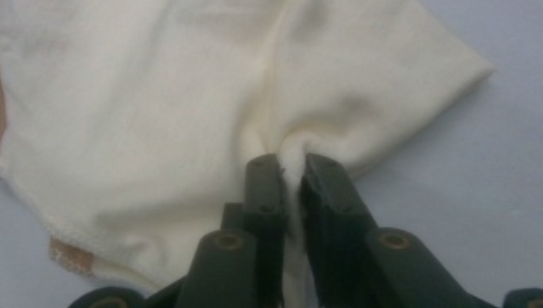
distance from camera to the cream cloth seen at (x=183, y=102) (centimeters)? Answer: 10.6 cm
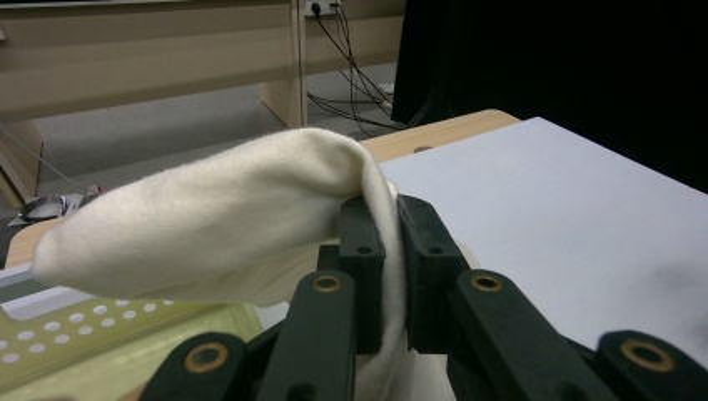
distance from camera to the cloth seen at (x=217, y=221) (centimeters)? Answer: 10.7 cm
